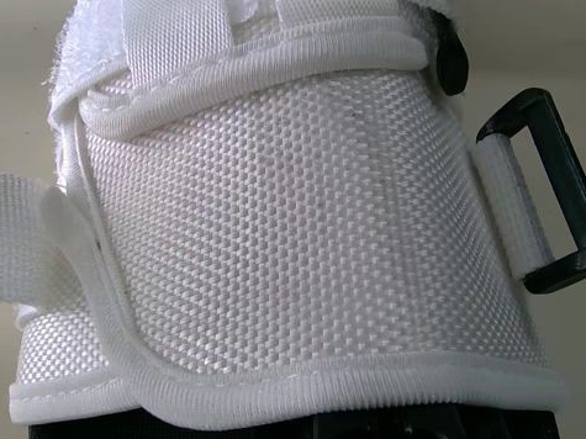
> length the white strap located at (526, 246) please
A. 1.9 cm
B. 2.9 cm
B. 2.9 cm
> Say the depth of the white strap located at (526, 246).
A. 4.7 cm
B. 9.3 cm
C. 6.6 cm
B. 9.3 cm
